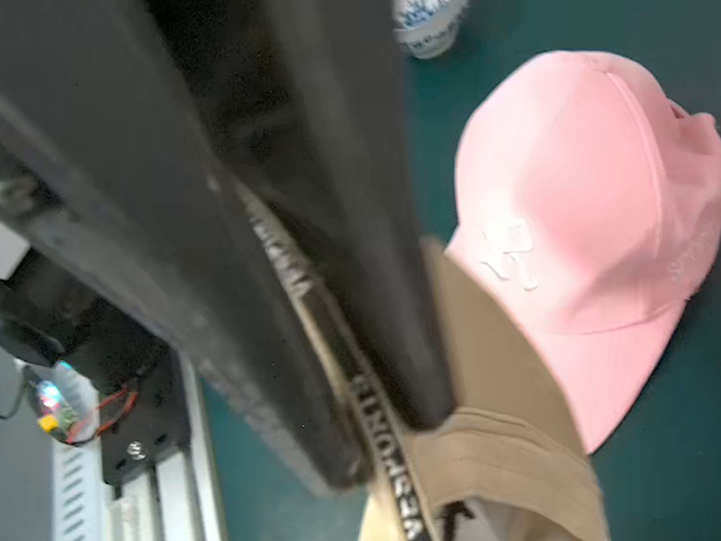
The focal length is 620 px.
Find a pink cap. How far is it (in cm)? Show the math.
Pixel: (594, 180)
Edges: (456, 170), (686, 299)
Size in the image = sqrt((686 - 456)^2 + (299 - 170)^2) = 264 px
Actual size: about 15.4 cm
Depth = focal length * actual size / size in the image = 620 * 15.4 / 264 = 36.2 cm
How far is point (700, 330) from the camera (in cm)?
38.8
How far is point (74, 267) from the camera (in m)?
0.090
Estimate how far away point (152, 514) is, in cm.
44.4
